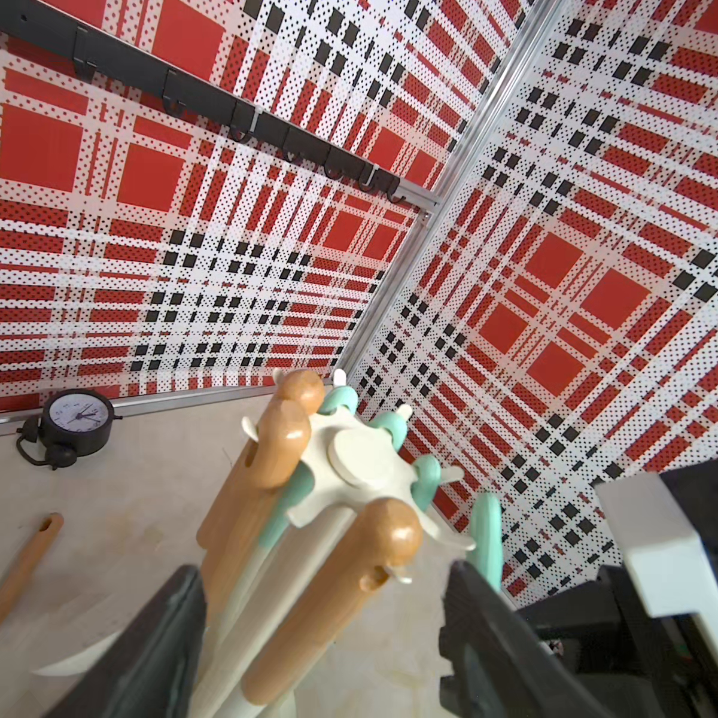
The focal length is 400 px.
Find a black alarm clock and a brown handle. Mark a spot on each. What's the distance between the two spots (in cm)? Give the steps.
Black alarm clock: pixel (71, 427), depth ≈ 54.4 cm
Brown handle: pixel (15, 581), depth ≈ 40.8 cm
Difference in the image plane ≈ 12.7 cm
Depth difference = 54.4 - 40.8 = 13.6 cm
Total distance = √(difference in the image plane² + depth difference²) = √(12.7² + 13.6²) = 18.6 cm
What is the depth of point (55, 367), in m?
0.596
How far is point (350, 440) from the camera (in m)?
0.163
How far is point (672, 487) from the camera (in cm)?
12.9
